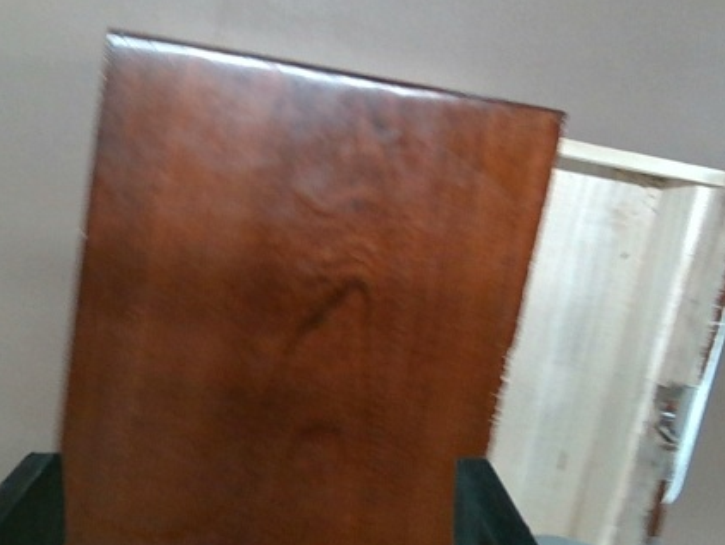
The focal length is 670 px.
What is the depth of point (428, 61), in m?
0.571
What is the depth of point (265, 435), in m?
0.394
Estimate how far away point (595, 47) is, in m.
0.574
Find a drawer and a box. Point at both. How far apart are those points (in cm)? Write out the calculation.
Drawer: at (607, 332), depth ≈ 49.0 cm
Box: at (296, 332), depth ≈ 38.5 cm
Gap in the image plane ≈ 23.0 cm
Depth gap = 49.0 - 38.5 = 10.5 cm
Total distance = sqrt(gap in the image plane^2 + depth gap^2) = sqrt(23.0^2 + 10.5^2) = 25.3 cm
